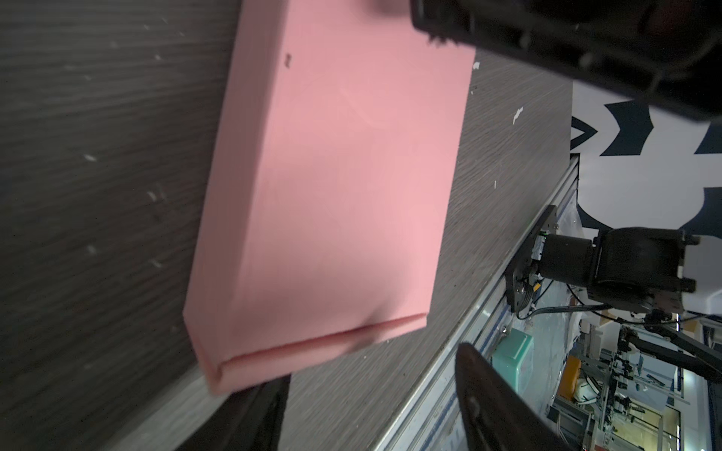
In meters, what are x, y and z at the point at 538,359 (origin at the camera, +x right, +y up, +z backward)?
(0.323, -0.262, -0.487)

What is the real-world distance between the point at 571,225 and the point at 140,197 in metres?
0.682

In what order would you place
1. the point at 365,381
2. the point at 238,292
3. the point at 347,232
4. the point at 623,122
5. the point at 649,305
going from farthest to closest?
the point at 623,122 > the point at 649,305 > the point at 365,381 > the point at 347,232 > the point at 238,292

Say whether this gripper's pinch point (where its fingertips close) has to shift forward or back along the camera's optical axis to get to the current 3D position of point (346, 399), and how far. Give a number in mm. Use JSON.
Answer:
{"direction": "forward", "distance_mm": 64}

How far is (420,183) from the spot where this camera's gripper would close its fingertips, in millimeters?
72

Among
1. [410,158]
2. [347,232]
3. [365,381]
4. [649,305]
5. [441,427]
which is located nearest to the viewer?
[347,232]

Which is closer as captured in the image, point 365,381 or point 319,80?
point 319,80

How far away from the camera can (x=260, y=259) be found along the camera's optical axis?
6.9 centimetres

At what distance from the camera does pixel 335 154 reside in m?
0.082

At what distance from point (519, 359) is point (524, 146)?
0.241m

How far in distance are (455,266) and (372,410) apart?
0.128 m

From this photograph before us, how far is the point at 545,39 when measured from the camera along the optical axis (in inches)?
2.60

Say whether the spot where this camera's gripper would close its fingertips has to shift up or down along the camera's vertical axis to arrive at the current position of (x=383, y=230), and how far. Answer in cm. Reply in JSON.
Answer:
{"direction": "up", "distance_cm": 4.5}

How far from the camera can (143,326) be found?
0.087 m

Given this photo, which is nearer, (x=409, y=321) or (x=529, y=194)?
(x=409, y=321)

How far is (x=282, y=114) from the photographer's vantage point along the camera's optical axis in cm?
6.9

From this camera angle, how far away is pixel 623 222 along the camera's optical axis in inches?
21.72

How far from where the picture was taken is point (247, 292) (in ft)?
0.224

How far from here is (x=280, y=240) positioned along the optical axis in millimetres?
73

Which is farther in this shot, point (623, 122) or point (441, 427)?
point (623, 122)

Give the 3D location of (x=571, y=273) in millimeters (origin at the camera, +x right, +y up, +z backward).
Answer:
(270, -73, -340)

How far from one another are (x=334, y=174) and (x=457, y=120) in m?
0.082

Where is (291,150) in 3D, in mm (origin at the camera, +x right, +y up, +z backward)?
(-22, 17, -72)

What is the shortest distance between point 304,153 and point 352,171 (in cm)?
1.9

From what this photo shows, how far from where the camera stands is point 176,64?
0.280 feet

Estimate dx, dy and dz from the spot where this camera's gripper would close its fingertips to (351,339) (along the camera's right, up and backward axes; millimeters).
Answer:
(-6, 7, -1)

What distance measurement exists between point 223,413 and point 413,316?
3.26 inches
